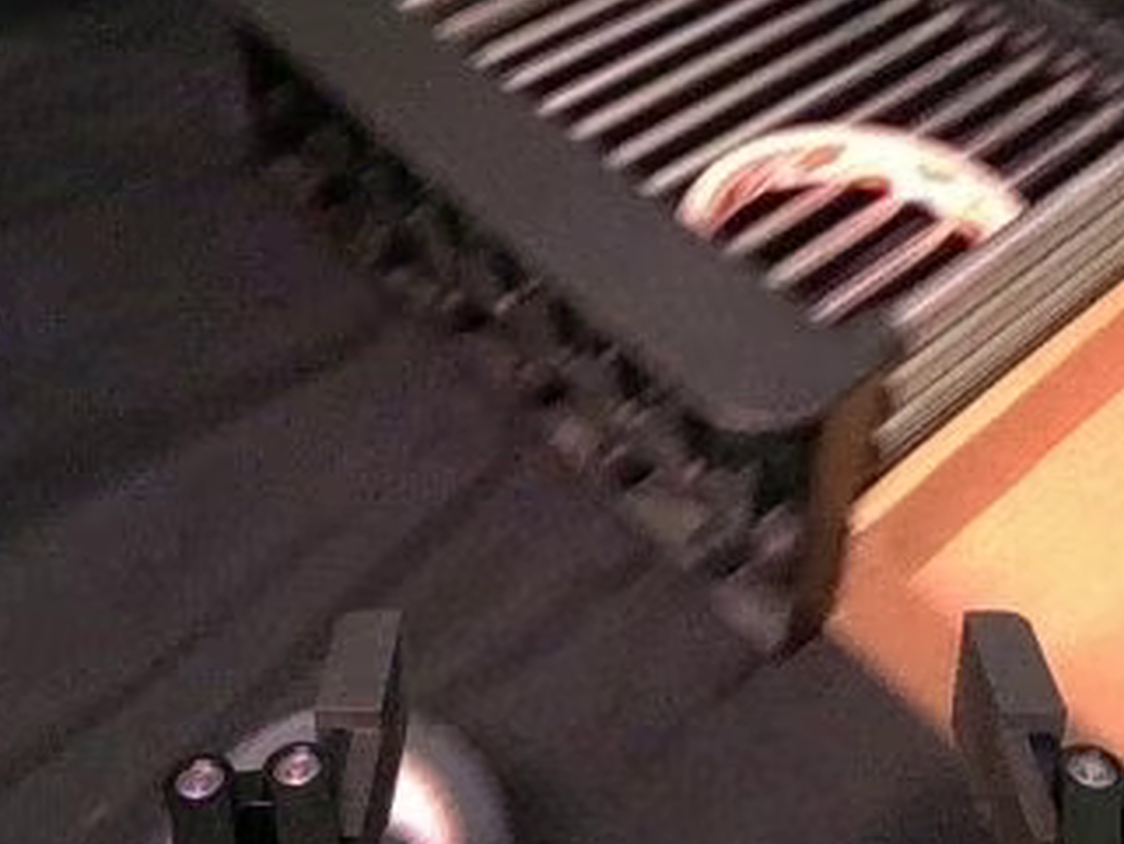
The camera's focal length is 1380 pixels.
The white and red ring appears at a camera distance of 37cm.
